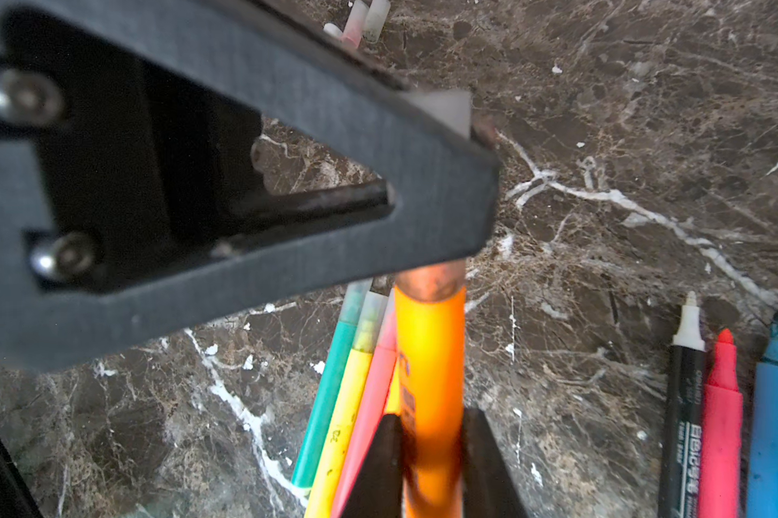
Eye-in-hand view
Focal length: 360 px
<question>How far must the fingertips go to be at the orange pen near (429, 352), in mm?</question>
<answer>29 mm</answer>
